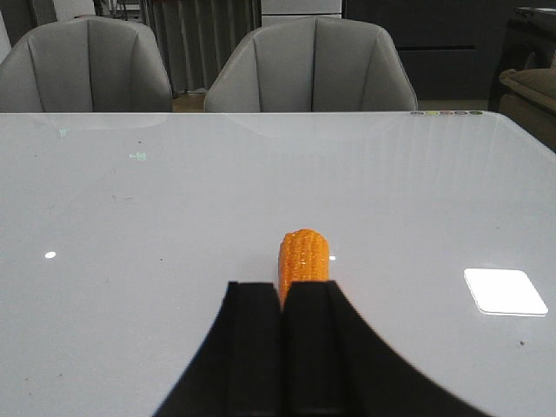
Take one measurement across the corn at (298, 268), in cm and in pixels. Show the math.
True size ≈ 4.3 cm
Edges: (278, 268), (328, 268)
Apparent size = 328 − 278 = 50 px
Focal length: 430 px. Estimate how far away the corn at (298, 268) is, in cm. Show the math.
Distance from the camera = focal length × true size / apparent size = 430 × 4.3 / 50 = 37.0 cm
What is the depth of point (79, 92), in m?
1.172
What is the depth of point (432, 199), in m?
0.540
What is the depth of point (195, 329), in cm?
35.2
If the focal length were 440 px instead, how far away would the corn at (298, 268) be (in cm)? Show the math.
Distance from the camera = focal length × true size / apparent size = 440 × 4.3 / 50 = 37.8 cm
